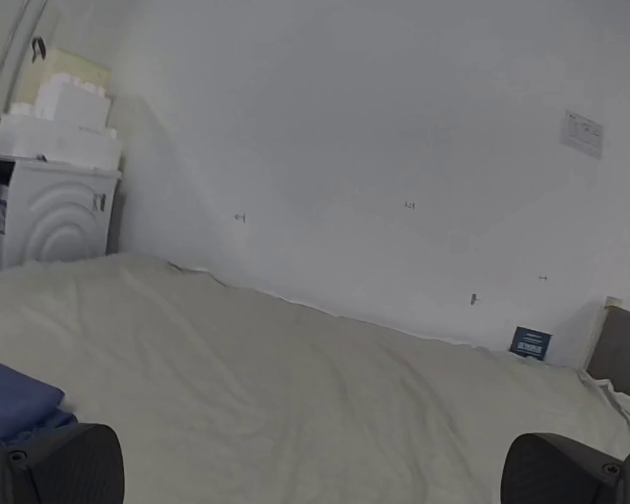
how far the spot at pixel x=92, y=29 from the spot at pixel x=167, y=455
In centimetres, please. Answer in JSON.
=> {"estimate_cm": 229}
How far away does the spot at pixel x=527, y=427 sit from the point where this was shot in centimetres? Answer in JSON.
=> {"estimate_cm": 59}
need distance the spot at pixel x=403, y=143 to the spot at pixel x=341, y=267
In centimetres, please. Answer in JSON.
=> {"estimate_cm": 53}
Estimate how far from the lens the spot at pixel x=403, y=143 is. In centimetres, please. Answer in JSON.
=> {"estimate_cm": 123}
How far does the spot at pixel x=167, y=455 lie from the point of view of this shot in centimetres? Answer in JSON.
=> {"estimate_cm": 36}
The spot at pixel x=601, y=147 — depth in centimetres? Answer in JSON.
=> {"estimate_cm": 107}
